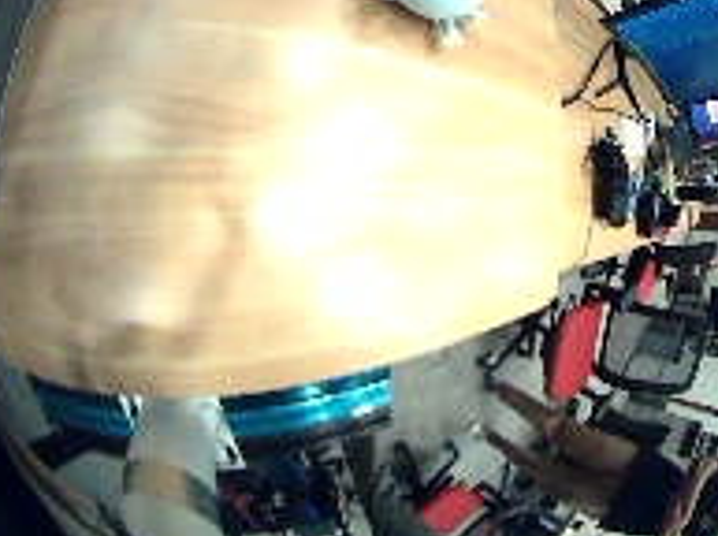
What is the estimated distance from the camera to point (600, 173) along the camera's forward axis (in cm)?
44.2

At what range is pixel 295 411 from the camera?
34.6 centimetres

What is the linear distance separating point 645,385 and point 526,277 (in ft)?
4.27

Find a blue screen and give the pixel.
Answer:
(693,35)

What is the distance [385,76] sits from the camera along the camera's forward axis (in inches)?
9.02

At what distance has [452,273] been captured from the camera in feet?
1.02

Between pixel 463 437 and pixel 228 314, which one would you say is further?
pixel 463 437

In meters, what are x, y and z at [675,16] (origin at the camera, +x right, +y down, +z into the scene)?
(0.518, -0.409, 0.121)

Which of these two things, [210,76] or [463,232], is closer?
[210,76]

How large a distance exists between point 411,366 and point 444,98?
1.18m

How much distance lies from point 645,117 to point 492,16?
0.90m

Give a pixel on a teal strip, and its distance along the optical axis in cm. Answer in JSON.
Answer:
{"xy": [258, 407], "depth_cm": 32.9}

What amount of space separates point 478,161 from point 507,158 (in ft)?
0.18

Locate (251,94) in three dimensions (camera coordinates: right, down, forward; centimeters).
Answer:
(-9.9, -13.3, 20.3)

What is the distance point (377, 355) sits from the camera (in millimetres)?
303

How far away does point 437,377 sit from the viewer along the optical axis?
4.320 feet

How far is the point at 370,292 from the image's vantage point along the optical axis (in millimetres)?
283

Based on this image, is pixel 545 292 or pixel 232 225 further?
pixel 545 292

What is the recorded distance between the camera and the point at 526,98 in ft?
0.95

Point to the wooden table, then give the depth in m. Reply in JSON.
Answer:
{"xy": [239, 135], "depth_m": 0.211}
